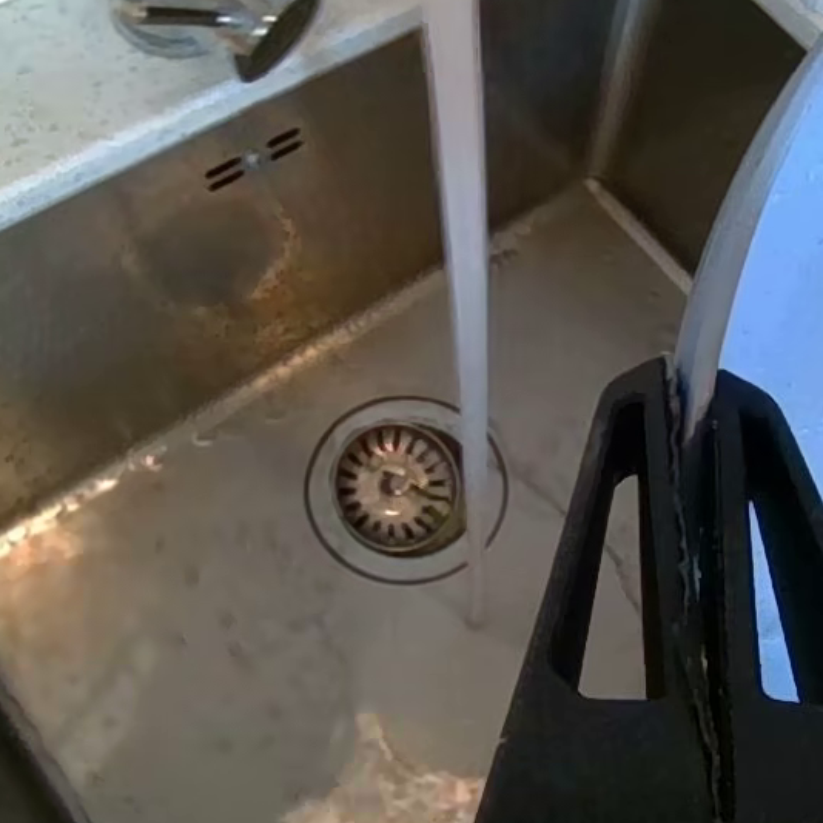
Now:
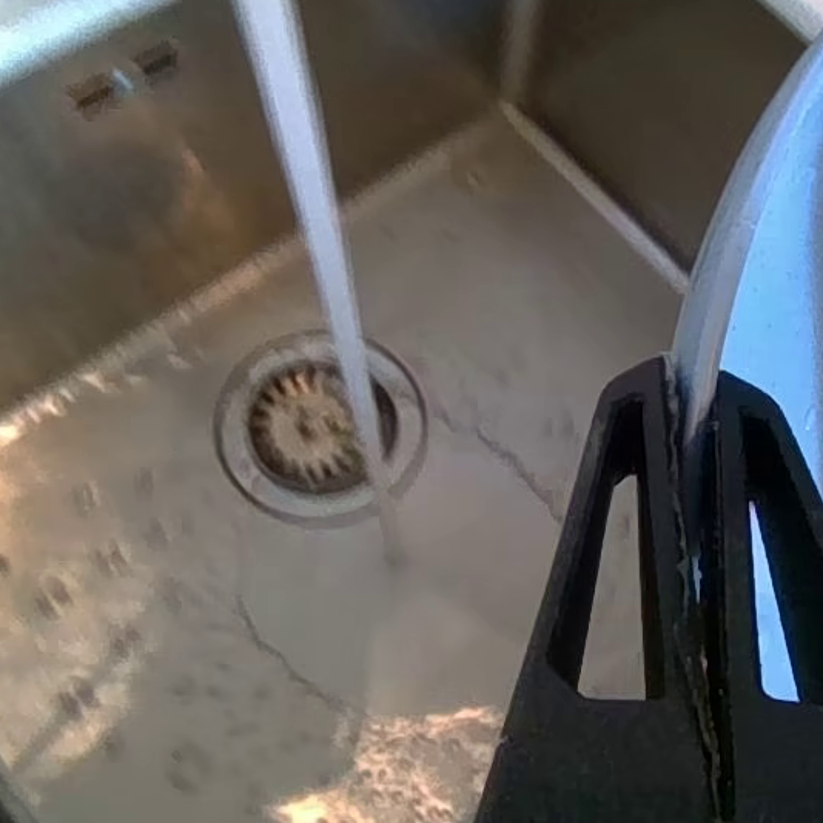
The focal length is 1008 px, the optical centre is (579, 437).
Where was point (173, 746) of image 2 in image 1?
[256, 798]
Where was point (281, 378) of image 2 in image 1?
[368, 440]
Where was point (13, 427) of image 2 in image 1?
[113, 480]
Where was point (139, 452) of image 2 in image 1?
[229, 506]
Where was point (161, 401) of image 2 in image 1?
[253, 459]
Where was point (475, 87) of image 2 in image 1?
[562, 162]
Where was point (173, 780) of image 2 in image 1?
out of view
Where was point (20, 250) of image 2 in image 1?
[141, 315]
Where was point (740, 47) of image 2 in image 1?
out of view
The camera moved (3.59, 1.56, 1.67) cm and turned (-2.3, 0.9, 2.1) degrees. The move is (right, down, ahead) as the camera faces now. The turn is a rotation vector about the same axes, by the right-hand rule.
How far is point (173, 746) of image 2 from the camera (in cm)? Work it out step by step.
Same point in image 1: (256, 798)
Lens distortion: small
Corrected for the turn = (256, 798) rotated by (2.3, -0.9, -2.1) degrees = (256, 766)
Shift in x = 256 - 173 = 83 px
Pixels from centre = 256 - 579 = -323 px
Depth = (focal length * move right - pixels from centre * move ahead) / shift = (1008 * 3.59 - (-323) * 1.67) / 83 = (3618.72 - (-539.41)) / 83 = 4158.13 / 83 = 50.1 cm
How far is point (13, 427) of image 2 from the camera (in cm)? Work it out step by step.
Same point in image 1: (113, 480)
Lens distortion: small
Corrected for the turn = (113, 480) rotated by (2.3, -0.9, -2.1) degrees = (95, 457)
Shift in x = 95 - 13 = 82 px
Pixels from centre = 95 - 579 = -484 px
Depth = (focal length * move right - pixels from centre * move ahead) / shift = (1008 * 3.59 - (-484) * 1.67) / 82 = (3618.72 - (-808.28)) / 82 = 4427 / 82 = 54.0 cm
